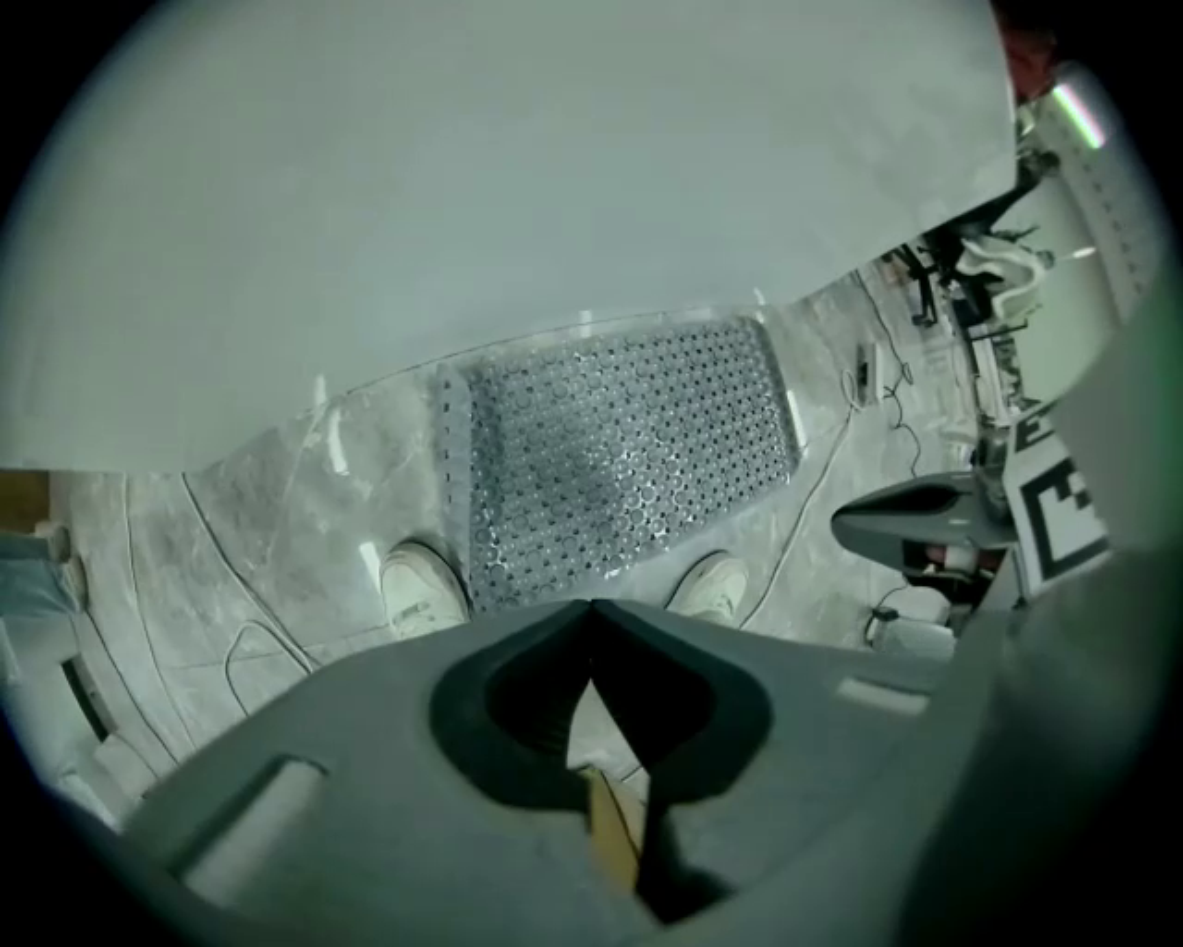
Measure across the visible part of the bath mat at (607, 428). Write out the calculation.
True size ≈ 38.8 cm
Opposite edges: (579, 329), (644, 560)
Apparent size = sqrt((644 - 579)^2 + (560 - 329)^2) = 240 px
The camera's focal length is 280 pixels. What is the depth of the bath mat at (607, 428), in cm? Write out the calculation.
Distance from the camera = focal length * true size / apparent size = 280 * 38.8 / 240 = 45.3 cm
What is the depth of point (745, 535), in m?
0.500
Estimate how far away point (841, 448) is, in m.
0.603
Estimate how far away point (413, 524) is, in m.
0.359
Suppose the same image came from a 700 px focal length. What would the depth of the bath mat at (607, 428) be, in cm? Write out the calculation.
Distance from the camera = focal length * true size / apparent size = 700 * 38.8 / 240 = 113.2 cm
